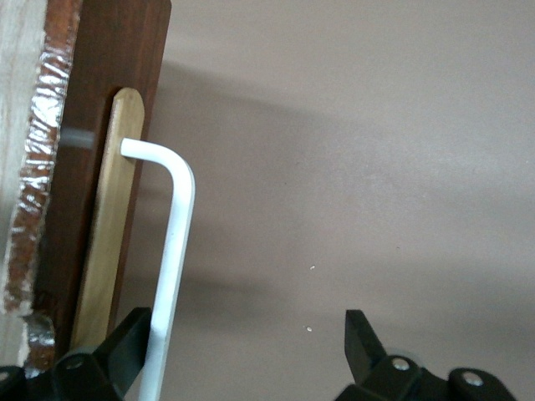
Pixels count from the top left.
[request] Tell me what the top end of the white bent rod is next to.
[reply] The pale wooden strip
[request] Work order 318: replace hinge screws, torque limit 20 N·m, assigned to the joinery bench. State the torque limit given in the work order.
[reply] 20 N·m
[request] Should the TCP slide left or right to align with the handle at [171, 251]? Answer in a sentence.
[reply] Relative to my fingers, the handle at [171, 251] is on my left.
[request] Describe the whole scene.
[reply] A dark brown wooden piece stands on the left, with a pale rounded wooden strip and a white bent rod against it. Two black gripper fingers with screws reach in from the bottom edge. The rest of the view is a plain greyish-beige surface with soft shadows and a few tiny white specks.
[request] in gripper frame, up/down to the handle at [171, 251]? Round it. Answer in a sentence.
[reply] To line the gripper up with the handle at [171, 251] in its own frame, it must move 5 centimeters up.
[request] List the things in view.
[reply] A dark brown wooden piece, a pale wooden strip, a white bent rod, shiny clear tape, black gripper fingers and a greyish surface are in view.
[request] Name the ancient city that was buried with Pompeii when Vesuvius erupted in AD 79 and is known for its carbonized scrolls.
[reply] The city was Herculaneum.
